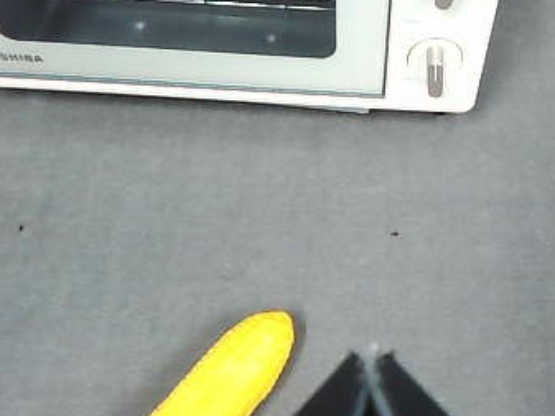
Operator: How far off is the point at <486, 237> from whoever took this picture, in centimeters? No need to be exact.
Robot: Approx. 50 centimeters.
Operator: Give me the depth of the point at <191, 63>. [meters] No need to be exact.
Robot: Approx. 0.52 meters.
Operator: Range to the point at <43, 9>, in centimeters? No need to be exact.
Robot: Approx. 49 centimeters.
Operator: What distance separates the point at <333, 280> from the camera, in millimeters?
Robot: Approx. 484 millimeters.
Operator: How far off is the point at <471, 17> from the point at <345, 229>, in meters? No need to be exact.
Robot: Approx. 0.16 meters.
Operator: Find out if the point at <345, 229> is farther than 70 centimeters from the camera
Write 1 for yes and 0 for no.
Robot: 0
